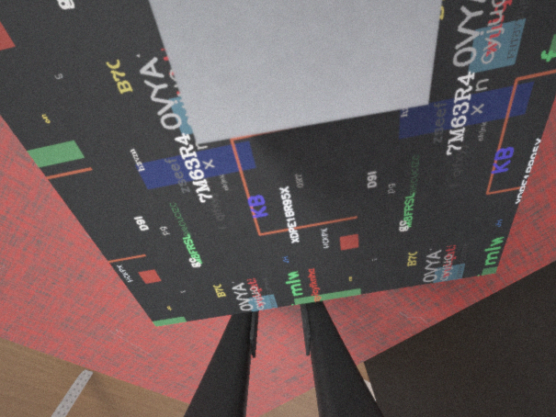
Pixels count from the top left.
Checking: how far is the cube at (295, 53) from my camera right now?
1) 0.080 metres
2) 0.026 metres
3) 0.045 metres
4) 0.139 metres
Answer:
2) 0.026 metres
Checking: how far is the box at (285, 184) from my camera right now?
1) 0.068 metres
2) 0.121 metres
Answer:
1) 0.068 metres
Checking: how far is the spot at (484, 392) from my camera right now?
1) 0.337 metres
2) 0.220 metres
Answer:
1) 0.337 metres
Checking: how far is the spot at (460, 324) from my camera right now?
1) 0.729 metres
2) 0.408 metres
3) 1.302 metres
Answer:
2) 0.408 metres
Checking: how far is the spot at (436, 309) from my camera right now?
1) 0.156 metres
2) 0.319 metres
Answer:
1) 0.156 metres
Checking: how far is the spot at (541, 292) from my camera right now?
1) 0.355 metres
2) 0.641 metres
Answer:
1) 0.355 metres
